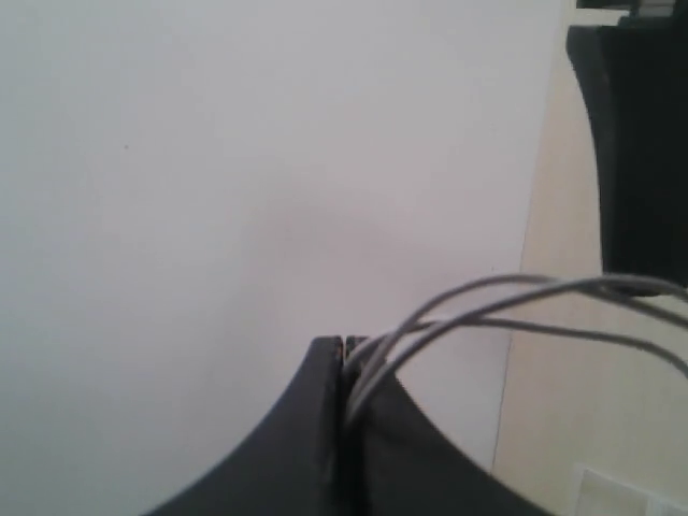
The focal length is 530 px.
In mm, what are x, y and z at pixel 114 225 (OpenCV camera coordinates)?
(-225, -9, 526)

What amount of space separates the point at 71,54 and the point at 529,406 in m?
0.65

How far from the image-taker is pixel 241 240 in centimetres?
57.4

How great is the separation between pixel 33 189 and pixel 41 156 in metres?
0.03

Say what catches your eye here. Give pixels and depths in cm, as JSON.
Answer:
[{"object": "pale wall", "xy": [216, 161], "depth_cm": 58.4}]

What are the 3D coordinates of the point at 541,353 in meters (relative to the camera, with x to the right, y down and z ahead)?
(0.247, 0.147, 0.660)

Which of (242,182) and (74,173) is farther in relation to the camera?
(242,182)

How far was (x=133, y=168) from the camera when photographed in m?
0.55

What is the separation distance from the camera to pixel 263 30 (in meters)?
0.65

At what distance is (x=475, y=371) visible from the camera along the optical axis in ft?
2.16

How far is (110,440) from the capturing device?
18.88 inches

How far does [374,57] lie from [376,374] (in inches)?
26.44

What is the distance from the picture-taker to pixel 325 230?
618mm

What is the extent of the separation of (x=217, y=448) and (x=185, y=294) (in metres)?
0.15

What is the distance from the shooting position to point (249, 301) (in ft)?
1.84

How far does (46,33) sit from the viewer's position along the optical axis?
1.781 ft

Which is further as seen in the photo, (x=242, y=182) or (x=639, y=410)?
(x=242, y=182)

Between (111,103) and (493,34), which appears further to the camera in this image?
(493,34)
